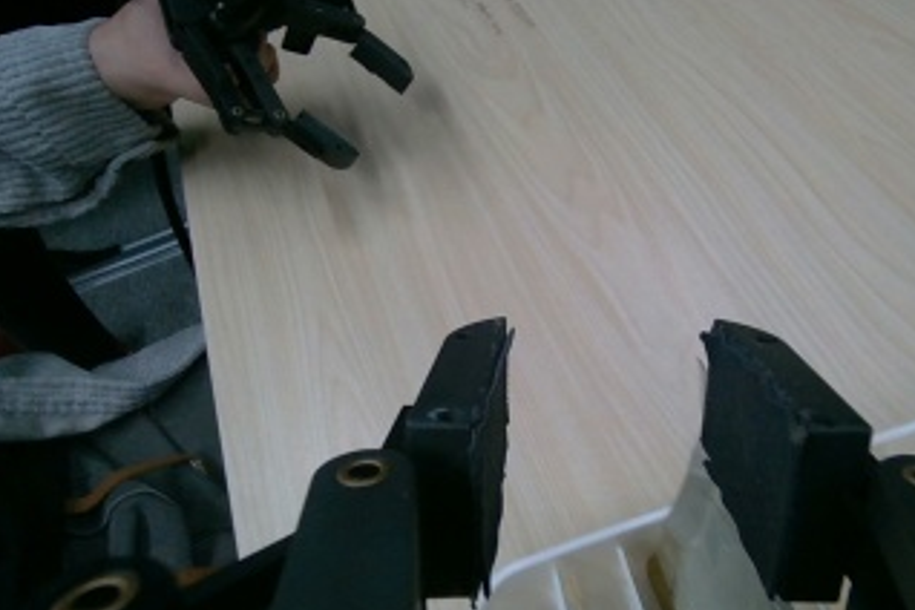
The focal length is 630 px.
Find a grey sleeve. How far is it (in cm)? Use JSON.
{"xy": [41, 136], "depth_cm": 39.4}
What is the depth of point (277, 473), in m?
0.325
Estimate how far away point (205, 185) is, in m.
0.448
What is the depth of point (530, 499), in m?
0.300
